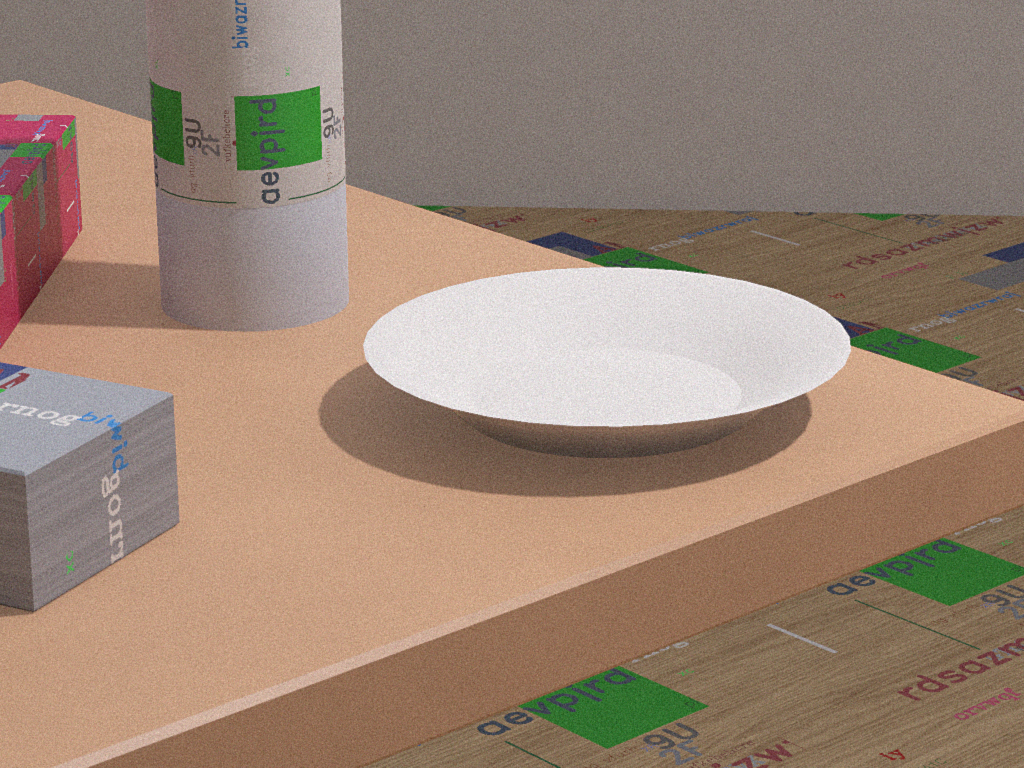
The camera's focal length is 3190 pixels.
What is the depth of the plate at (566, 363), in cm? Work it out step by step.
True size ≈ 13.5 cm
Edge pixels: (368, 363), (845, 363)
Size in pixels = 845 - 368 = 477 px
Depth = focal length * true size / size in pixels = 3190 * 13.5 / 477 = 90.3 cm
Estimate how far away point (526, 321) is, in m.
0.963
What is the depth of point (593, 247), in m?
3.614
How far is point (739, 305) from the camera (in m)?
0.959
